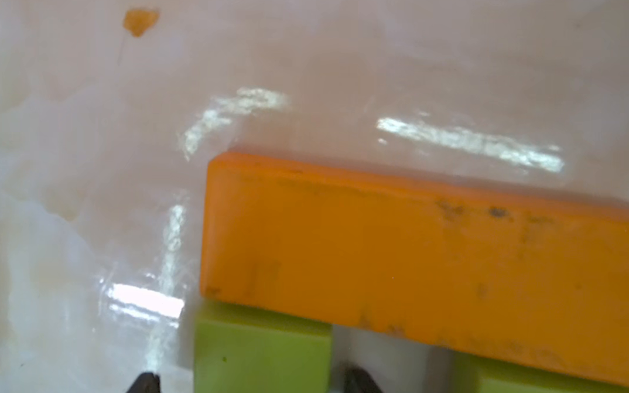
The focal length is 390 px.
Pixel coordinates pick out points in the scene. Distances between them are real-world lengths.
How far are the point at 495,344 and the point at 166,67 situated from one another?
0.288ft

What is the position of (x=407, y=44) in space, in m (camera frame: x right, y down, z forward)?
(0.019, -0.030, 0.086)

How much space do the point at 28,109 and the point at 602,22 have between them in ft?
0.42

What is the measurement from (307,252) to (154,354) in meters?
0.06

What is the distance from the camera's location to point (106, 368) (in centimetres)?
10.5

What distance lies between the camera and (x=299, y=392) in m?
0.09

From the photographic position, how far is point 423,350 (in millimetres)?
103

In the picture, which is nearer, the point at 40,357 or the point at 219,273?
the point at 219,273

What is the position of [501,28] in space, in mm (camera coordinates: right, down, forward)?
(36, -32, 86)

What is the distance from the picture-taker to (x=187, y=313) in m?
0.10

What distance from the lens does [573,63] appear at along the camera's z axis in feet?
0.29

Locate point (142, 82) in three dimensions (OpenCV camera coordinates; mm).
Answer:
(-41, -26, 87)

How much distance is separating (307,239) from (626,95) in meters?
0.07

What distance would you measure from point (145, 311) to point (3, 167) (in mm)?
53

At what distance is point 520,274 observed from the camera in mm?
81

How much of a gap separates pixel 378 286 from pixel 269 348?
2.7 centimetres

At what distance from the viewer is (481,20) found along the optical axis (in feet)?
0.28

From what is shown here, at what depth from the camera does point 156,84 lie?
87 millimetres

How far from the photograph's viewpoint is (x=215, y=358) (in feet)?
0.29

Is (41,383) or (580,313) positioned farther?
(41,383)
